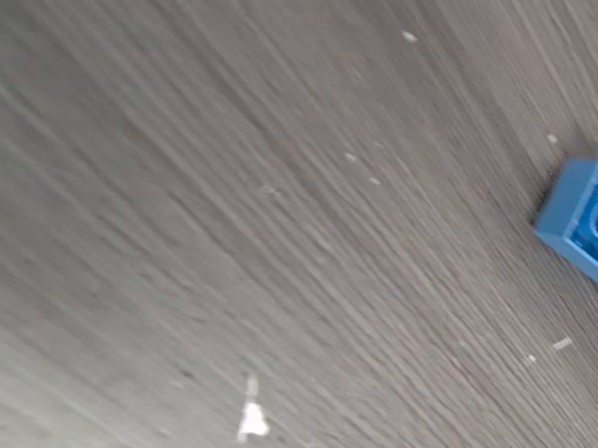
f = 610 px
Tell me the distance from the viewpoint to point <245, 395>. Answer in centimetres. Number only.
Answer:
19.9
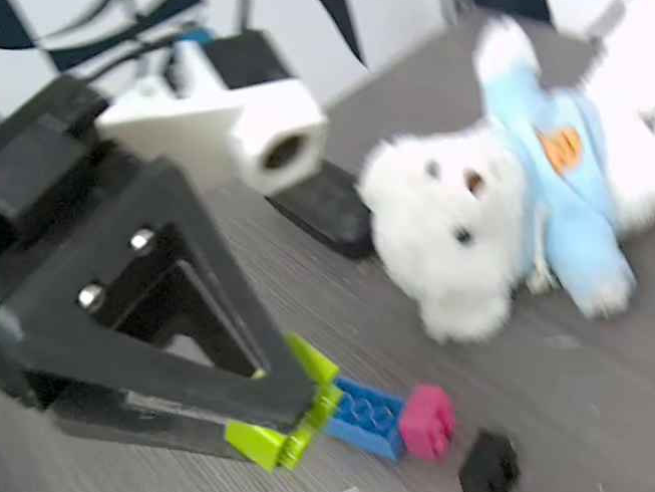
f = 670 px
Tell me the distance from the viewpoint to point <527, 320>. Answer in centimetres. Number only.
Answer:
47.6
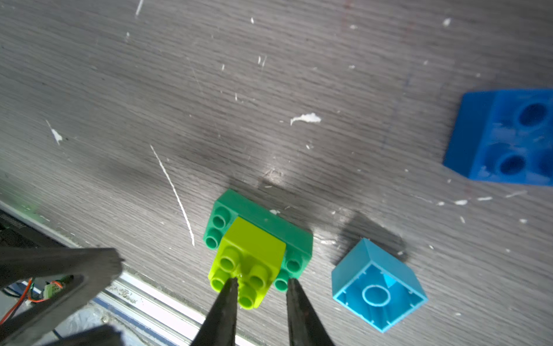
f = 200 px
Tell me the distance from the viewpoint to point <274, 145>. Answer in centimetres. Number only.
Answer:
11.5
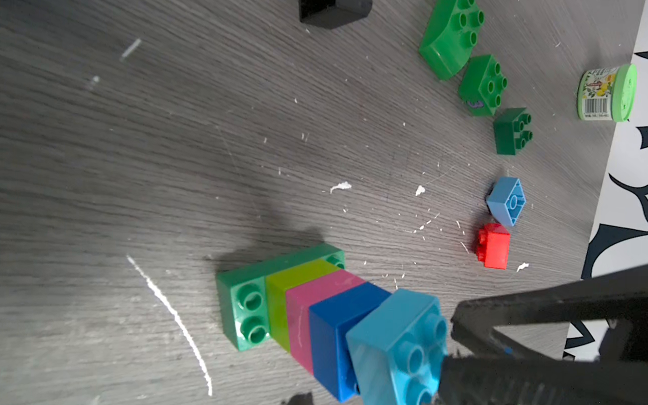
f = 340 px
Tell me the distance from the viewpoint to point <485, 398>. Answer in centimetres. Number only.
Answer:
9.0
